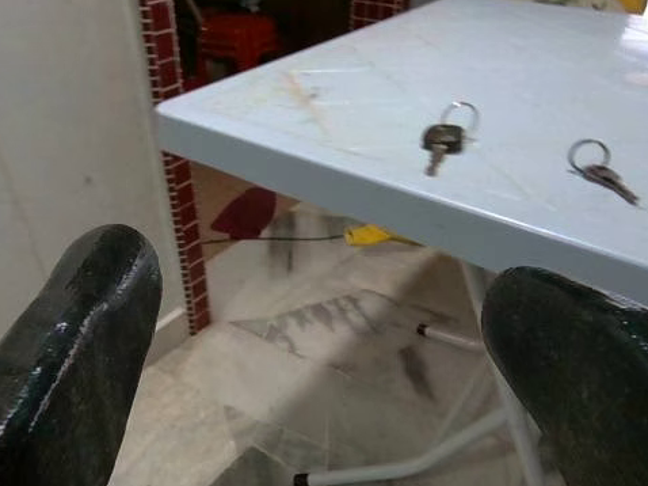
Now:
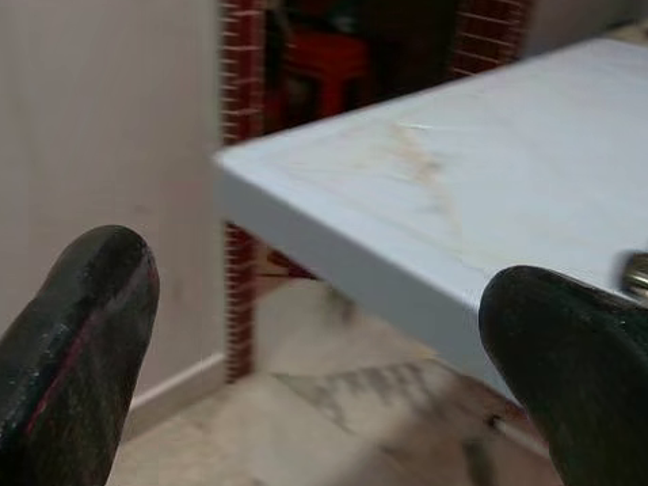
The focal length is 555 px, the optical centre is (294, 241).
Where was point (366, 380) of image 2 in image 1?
[311, 314]
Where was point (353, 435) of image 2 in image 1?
[305, 358]
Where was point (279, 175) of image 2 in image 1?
[201, 113]
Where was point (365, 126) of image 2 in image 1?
[263, 76]
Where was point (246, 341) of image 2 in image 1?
[200, 294]
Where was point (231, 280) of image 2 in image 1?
[179, 239]
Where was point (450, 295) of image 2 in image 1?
[321, 164]
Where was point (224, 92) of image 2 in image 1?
[149, 72]
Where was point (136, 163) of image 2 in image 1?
[81, 142]
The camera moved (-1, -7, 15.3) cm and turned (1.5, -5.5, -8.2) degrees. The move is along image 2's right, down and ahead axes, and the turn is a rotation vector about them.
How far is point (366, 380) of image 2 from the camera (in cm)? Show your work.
Match in image 1: (311, 314)
Lens distortion: small
Without the rotation = (311, 314) rotated by (-1.5, 5.5, 8.2) degrees = (353, 335)
Disparity in y = 335 - 380 = -45 px
Pixels from centre = 335 - 241 = 94 px
Depth = (focal length · move down - pixels from centre · move ahead) / disparity = (555 · (-7) - 94 · 15.3) / (-45) = (-3885 - 1438.2) / (-45) = -5323.2 / (-45) = 118.3 cm
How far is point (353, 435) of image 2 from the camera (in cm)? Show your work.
Match in image 1: (305, 358)
Lens distortion: small
Without the rotation = (305, 358) rotated by (-1.5, 5.5, 8.2) degrees = (341, 378)
Disparity in y = 378 - 435 = -57 px
Pixels from centre = 378 - 241 = 137 px
Depth = (focal length · move down - pixels from centre · move ahead) / disparity = (555 · (-7) - 137 · 15.3) / (-57) = (-3885 - 2096.1) / (-57) = -5981.1 / (-57) = 104.9 cm
